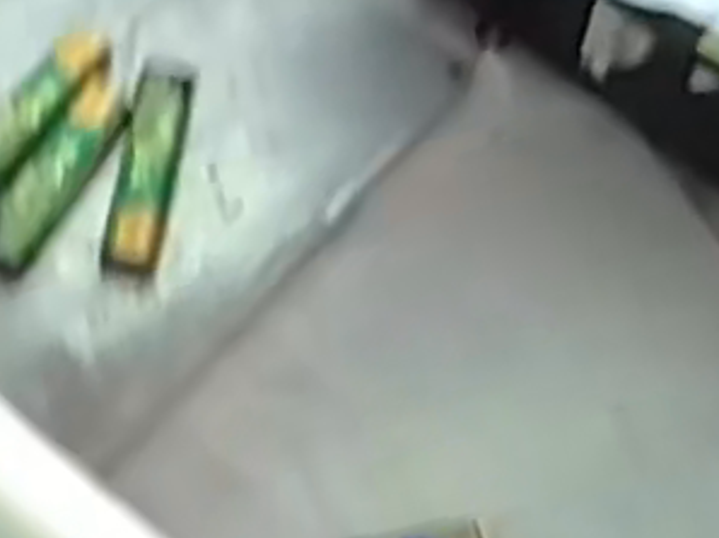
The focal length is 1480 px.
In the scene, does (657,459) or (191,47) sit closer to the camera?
(657,459)

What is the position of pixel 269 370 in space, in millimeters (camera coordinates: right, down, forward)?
(-31, 35, 507)

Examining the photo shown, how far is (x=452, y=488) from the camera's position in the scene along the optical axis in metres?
0.489

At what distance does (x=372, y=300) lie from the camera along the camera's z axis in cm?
51.9

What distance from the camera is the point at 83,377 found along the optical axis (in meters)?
0.492

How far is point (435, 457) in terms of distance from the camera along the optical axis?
49.4 centimetres

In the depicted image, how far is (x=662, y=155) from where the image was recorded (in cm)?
55.2

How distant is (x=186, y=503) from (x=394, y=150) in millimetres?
148

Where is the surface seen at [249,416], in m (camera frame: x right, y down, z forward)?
(-0.037, 0.049, 0.499)

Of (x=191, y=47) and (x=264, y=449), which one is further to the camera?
(x=191, y=47)

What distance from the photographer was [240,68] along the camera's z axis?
549 millimetres

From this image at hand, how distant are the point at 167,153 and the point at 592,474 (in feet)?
0.592

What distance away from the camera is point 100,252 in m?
0.510

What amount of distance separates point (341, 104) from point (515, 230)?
0.079 m

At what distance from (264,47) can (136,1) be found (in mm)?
55

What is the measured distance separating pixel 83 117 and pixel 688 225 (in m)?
0.222

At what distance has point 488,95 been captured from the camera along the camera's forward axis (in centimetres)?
56.0

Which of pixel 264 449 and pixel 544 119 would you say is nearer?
pixel 264 449

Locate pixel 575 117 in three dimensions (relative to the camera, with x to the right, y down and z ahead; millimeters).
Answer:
(79, -56, 552)

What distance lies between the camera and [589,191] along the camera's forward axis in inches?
21.32

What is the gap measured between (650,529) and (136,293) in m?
0.187
